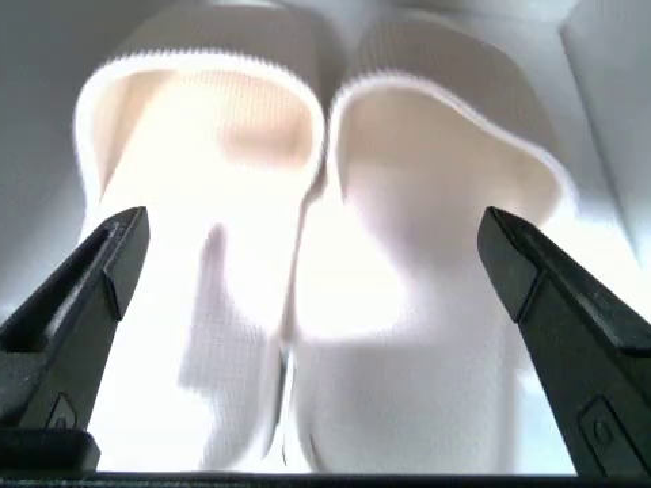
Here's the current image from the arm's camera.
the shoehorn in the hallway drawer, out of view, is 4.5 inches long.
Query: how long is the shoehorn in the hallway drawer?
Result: 4.5 inches
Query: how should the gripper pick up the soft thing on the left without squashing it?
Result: pinch the edge of its upper band gently and lift it slowly.
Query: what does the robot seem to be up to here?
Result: it seems to be reaching down to handle a pair of slippers.
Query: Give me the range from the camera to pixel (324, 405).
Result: Looks like 145 millimetres.
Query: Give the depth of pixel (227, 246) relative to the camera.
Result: 167 millimetres, roughly.
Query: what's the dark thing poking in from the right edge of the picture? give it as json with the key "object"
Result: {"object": "gripper finger"}
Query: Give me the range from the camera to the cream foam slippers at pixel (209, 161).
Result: Roughly 176 millimetres from the viewpoint.
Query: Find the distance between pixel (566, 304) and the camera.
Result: It's about 89 millimetres away.
